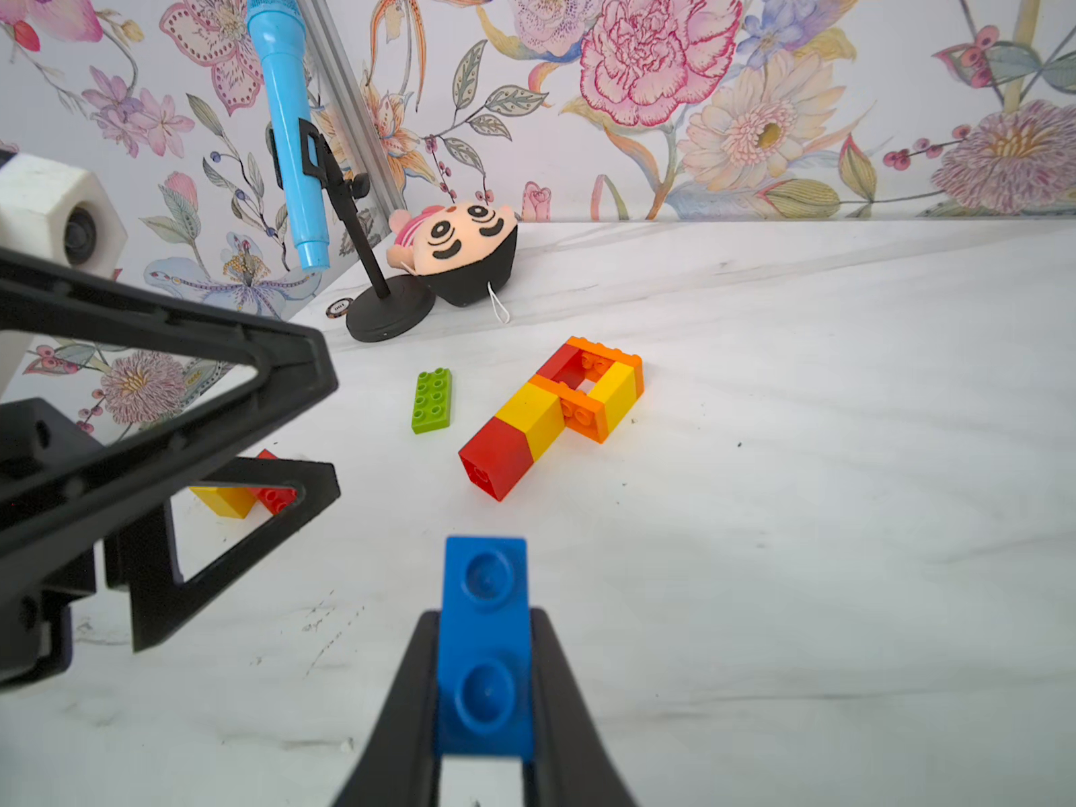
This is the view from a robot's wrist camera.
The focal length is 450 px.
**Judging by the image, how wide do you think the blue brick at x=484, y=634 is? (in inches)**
0.6 in

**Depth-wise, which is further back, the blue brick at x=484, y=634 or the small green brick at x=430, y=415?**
The small green brick

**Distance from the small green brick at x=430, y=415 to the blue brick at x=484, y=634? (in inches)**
12.5 in

